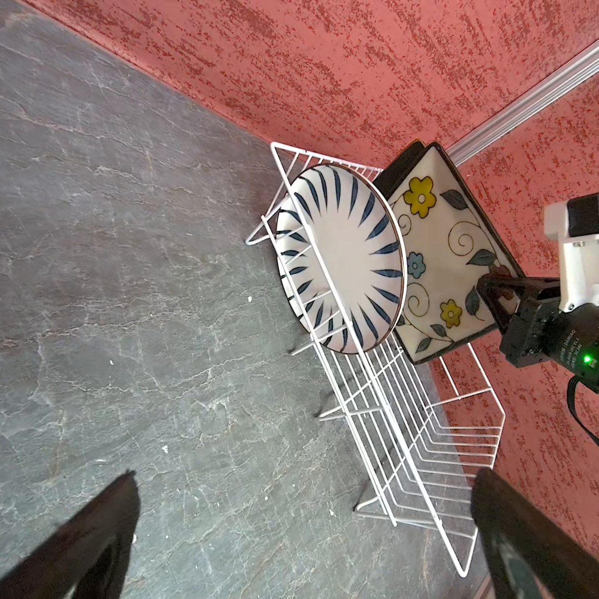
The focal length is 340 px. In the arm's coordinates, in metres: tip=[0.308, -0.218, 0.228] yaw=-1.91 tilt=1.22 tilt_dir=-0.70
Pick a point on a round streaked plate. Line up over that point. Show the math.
Round streaked plate: pixel (347, 210)
Spot straight below the gripper: (69, 526)
Gap right in the picture ≈ 0.130 m
Gap up in the picture ≈ 0.262 m
Picture right, in the arm's axes = (cos(yaw), sin(yaw)) = (cos(-1.91), sin(-1.91)) = (-0.333, -0.943)
Picture up, in the arm's axes = (-sin(yaw), cos(yaw)) = (0.943, -0.333)
Move = gap right × picture right + gap up × picture up = 0.130 × (-0.333, -0.943) + 0.262 × (0.943, -0.333) = (0.204, -0.210) m
Target = tip + move = (0.308, -0.218) + (0.204, -0.210) = (0.512, -0.428) m
Distance to move = √(0.204² + (-0.210)²) = 0.293 m
Lined up before moving (within 0.02 m)? 0.293 ≥ 0.02, so no
